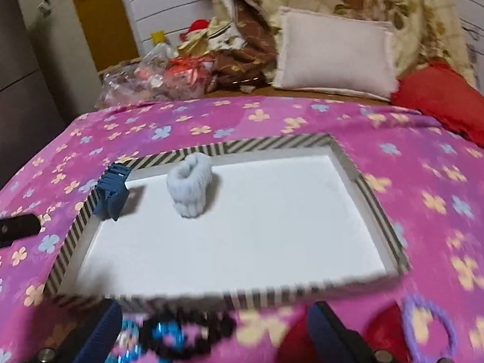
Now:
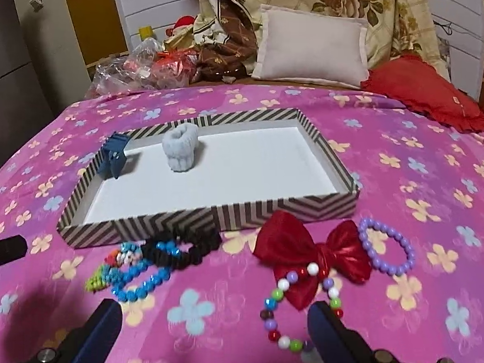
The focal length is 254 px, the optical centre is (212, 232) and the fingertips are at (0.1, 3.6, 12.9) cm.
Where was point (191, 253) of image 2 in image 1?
[197, 344]
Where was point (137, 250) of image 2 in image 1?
[133, 331]
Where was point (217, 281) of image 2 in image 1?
out of view
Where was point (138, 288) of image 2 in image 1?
out of view
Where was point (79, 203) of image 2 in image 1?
[71, 256]
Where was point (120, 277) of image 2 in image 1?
[114, 361]
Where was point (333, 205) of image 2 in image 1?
[377, 286]
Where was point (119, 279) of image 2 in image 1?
out of view
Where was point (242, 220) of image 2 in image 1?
[263, 304]
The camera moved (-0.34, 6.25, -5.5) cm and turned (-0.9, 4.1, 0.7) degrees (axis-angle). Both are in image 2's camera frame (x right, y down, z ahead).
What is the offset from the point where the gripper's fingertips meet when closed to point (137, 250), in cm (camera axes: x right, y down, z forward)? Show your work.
In image 1: (133, 331)
Lens distortion: too large to triangulate
Estimated depth ~ 25.1 cm
Right of the camera ~ -7.7 cm
Down from the camera ~ 1.8 cm
Offset = (right, down, depth) - fingertips = (-7.7, 1.8, 25.1) - (0.1, 3.6, 12.9) = (-7.8, -1.8, 12.2) cm
If I closed now, would that point be between the fingertips? no
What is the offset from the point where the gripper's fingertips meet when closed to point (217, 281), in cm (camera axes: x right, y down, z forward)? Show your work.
In image 1: out of view, so can't triangulate
Estimated depth ~ 21.9 cm
Right of the camera = (x - centre x) * depth / focal length = (217 - 212) * 21.9 / 254 = 0.4 cm
Down from the camera = (y - centre y) * depth / focal length = (281 - 232) * 21.9 / 254 = 4.2 cm
Offset = (right, down, depth) - fingertips = (0.4, 4.2, 21.9) - (0.1, 3.6, 12.9) = (0.3, 0.6, 9.0) cm
If I closed now, would that point be between the fingertips? no
